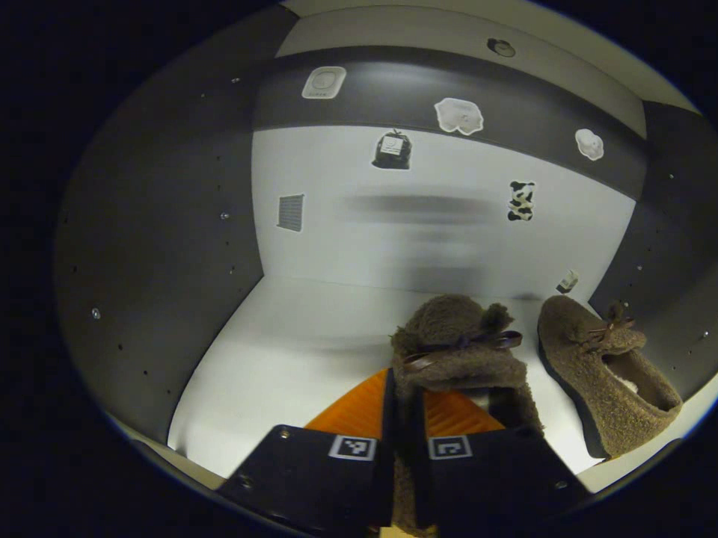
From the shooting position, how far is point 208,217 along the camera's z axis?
0.177m

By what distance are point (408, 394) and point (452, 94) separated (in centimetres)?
26.1

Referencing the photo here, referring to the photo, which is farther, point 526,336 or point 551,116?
point 526,336

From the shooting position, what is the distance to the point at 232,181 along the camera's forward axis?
0.640ft

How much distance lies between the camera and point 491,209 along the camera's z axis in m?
0.212

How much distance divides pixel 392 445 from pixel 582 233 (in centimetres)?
32.5

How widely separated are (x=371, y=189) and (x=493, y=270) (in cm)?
18.0

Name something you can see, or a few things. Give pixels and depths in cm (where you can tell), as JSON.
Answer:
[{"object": "white bottom shelf", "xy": [285, 351], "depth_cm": 20.5}, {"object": "brown fuzzy shoe", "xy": [461, 347]}, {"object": "shoe cabinet", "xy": [150, 246]}]

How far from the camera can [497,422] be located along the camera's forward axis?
0.067 meters

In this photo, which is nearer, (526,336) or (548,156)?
(548,156)

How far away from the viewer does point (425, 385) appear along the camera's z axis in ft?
0.337

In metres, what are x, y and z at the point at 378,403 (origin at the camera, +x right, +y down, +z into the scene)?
(0.006, 0.073, 0.098)

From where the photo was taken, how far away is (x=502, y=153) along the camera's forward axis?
0.568 feet

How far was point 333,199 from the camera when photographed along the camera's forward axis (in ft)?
0.763

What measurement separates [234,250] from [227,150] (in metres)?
0.115

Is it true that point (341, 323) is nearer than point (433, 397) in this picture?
No

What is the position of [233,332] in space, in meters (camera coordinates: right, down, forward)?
(-0.132, 0.071, 0.215)

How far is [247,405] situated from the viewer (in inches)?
5.92
